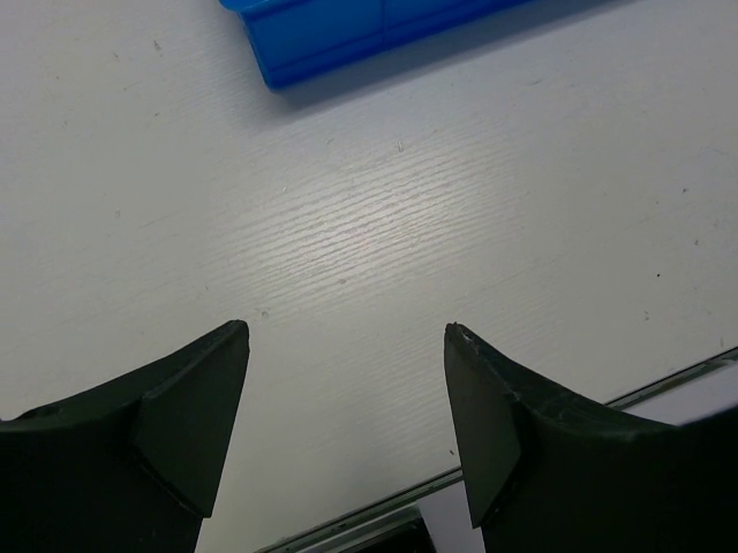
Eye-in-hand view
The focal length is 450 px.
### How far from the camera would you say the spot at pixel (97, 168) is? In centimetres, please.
The spot at pixel (97, 168) sits about 30.7 cm away.

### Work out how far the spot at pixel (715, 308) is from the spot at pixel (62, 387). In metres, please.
~0.416 m

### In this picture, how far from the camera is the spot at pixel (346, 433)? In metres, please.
Close to 0.278 m.

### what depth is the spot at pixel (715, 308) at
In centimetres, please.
28.0 cm from the camera.

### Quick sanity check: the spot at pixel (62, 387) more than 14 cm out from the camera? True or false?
true

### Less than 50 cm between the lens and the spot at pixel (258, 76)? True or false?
true

